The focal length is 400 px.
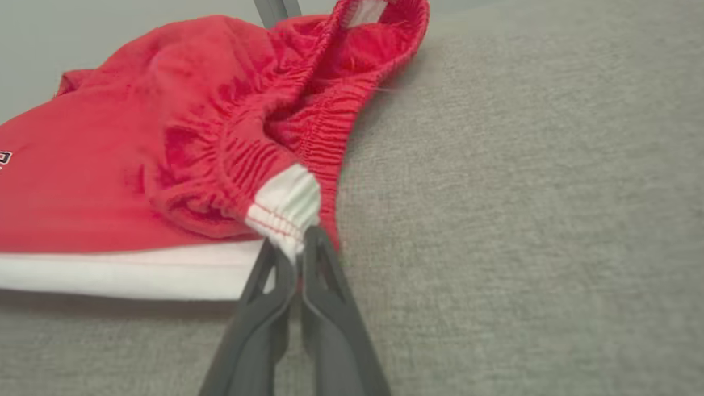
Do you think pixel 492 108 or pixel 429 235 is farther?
pixel 492 108

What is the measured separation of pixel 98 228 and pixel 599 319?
0.499ft

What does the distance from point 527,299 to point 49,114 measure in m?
0.281

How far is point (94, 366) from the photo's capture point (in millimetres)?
117

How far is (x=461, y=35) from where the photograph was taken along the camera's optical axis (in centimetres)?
23.0

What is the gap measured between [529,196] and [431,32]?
148 mm

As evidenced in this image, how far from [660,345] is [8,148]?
0.302 metres

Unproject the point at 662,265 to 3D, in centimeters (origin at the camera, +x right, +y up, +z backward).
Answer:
(7.4, -1.6, -10.6)

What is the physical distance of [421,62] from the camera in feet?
0.702

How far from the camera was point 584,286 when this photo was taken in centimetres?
10.7

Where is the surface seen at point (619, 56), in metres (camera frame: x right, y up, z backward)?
(0.106, 0.057, -0.175)

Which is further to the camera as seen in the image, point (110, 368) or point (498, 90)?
point (498, 90)

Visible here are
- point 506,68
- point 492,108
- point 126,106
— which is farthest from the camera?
point 126,106

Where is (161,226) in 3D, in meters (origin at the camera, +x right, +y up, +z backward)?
(-0.066, -0.010, -0.130)

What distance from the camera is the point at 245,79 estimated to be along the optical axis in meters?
0.170

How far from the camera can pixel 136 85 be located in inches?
8.99

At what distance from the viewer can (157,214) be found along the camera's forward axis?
0.135m

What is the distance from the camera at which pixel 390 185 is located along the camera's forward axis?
14.8 cm

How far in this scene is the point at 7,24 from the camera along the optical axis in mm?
528

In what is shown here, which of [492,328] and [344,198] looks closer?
[492,328]

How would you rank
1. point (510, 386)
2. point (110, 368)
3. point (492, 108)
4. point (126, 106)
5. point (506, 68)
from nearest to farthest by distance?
point (510, 386)
point (110, 368)
point (492, 108)
point (506, 68)
point (126, 106)

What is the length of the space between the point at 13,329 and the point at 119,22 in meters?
0.551

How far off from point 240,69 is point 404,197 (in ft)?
0.303
